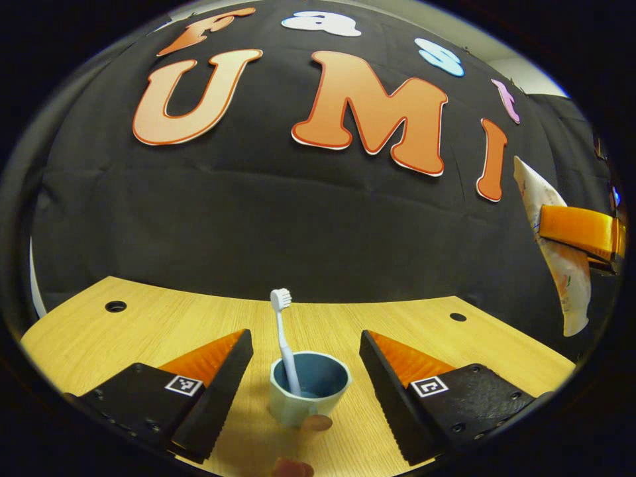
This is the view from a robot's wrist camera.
(1) What's the length of the vector from the desktop at (148, 331) to the point at (478, 215)?
(A) 46.3 cm (B) 95.0 cm
Solution: (B) 95.0 cm
(2) What's the as-the-crow-flies distance from the point at (344, 125) to the point at (160, 238)?
(A) 319.1 cm (B) 51.4 cm (C) 173.6 cm (D) 94.5 cm
Solution: (B) 51.4 cm
(3) Need depth of the desktop at (148, 331) from the camera.
(A) 26.9 cm (B) 53.0 cm
Solution: (A) 26.9 cm
(4) Say whether the point at (211, 199) is located less than 20 cm from the camera that shot this.
(A) No (B) Yes
Solution: (A) No
(5) which is nearer, the point at (222, 244) or the point at (478, 215)
(A) the point at (478, 215) (B) the point at (222, 244)
Solution: (B) the point at (222, 244)
